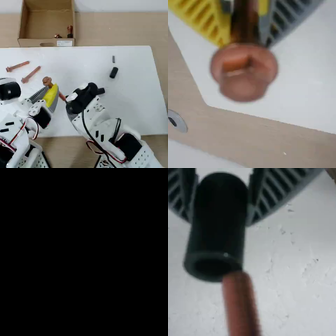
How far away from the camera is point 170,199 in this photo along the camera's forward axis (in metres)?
0.066

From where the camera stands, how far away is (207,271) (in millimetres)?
69

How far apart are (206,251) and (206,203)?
2.2 centimetres

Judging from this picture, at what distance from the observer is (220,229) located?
0.062m

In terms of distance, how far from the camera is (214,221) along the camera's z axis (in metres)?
0.063

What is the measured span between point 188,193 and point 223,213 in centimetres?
1.7

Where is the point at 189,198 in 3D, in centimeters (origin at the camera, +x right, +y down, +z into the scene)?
(-2.7, -2.3, 6.9)

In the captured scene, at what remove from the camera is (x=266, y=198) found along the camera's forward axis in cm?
6.3

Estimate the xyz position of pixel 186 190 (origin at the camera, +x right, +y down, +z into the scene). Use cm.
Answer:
(-2.6, -2.5, 6.5)

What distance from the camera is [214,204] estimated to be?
2.62 inches

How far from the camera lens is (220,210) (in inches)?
2.58

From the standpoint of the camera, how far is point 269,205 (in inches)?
2.57

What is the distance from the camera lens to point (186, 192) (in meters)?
0.066

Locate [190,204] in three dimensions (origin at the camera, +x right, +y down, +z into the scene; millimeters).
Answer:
(-27, -21, 70)
